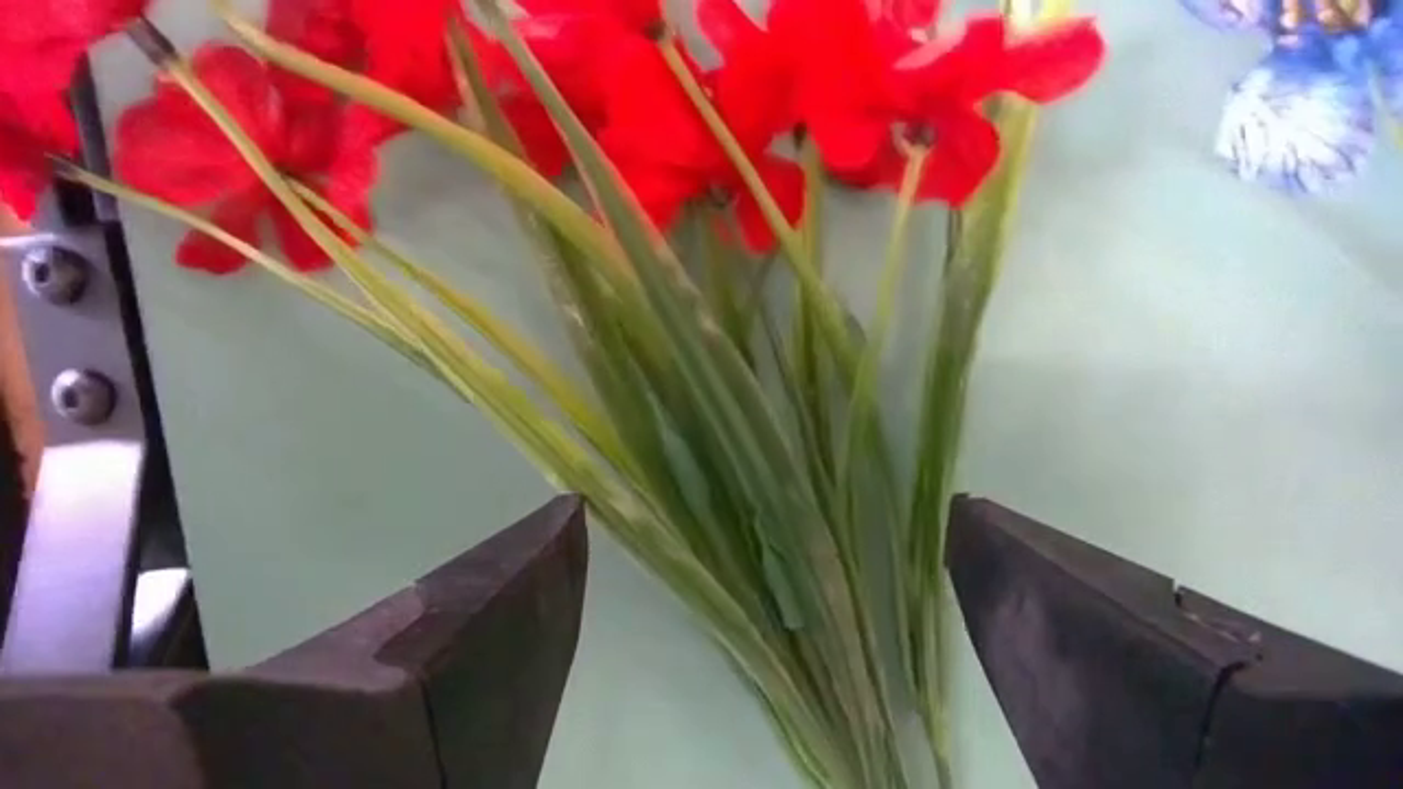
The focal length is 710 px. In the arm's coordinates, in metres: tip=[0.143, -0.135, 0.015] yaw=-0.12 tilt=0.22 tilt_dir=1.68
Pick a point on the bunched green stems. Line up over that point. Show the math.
Bunched green stems: pixel (757, 527)
Where the gripper would land: (770, 499)
Offset right in the image ≈ -0.002 m
Offset up in the image ≈ -0.005 m
Image right, in the arm's axes = (cos(yaw), sin(yaw)) = (cos(-0.12), sin(-0.12)) = (0.993, -0.120)
Image up, in the arm's axes = (-sin(yaw), cos(yaw)) = (0.120, 0.993)
Move = offset right × image right + offset up × image up = -0.002 × (0.993, -0.120) + (-0.005) × (0.120, 0.993) = (-0.003, -0.005) m
Target = tip + move = (0.143, -0.135) + (-0.003, -0.005) = (0.140, -0.140) m
Distance to move = √((-0.003)² + (-0.005)²) = 0.006 m
Already lined up (within 0.02 m)? 0.006 < 0.02, so yes
